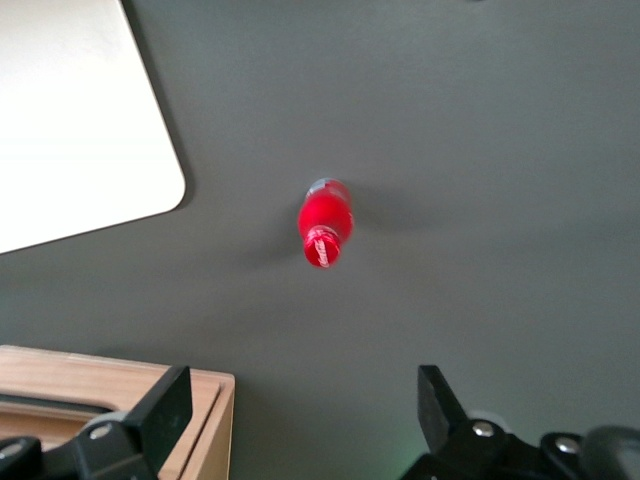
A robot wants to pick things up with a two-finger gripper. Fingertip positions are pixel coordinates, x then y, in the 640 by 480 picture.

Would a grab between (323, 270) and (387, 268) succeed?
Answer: No

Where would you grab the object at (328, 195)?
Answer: [[291, 230], [357, 229]]

